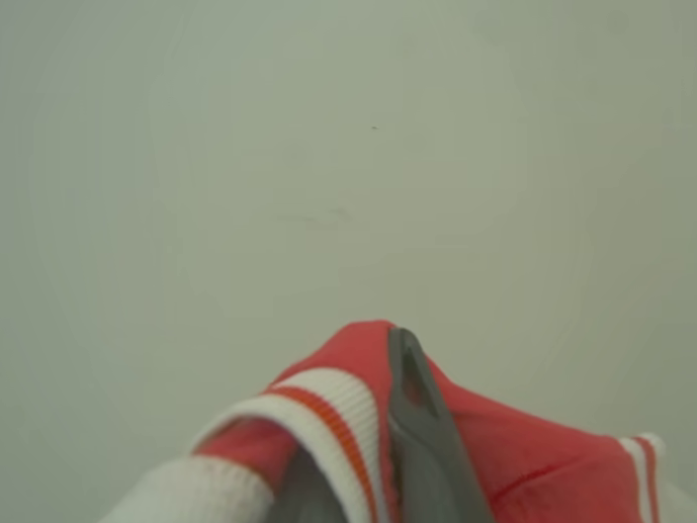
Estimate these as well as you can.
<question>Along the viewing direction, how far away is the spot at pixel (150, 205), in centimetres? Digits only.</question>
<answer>45.6</answer>
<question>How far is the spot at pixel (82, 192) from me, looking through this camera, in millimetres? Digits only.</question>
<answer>451</answer>
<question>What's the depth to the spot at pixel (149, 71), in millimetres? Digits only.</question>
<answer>466</answer>
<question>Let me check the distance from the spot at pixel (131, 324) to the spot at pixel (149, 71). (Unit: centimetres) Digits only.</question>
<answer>22.0</answer>
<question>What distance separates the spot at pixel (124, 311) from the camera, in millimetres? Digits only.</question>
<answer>458</answer>
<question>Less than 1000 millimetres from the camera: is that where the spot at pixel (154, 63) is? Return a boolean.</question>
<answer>true</answer>
